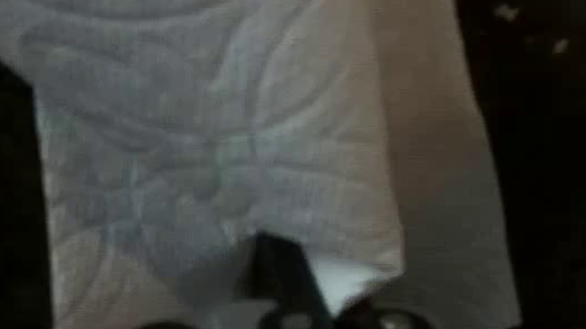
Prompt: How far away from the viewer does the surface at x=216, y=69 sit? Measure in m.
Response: 0.146 m

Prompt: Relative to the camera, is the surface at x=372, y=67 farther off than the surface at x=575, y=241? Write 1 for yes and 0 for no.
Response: 0

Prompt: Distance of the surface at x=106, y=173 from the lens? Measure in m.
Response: 0.153 m

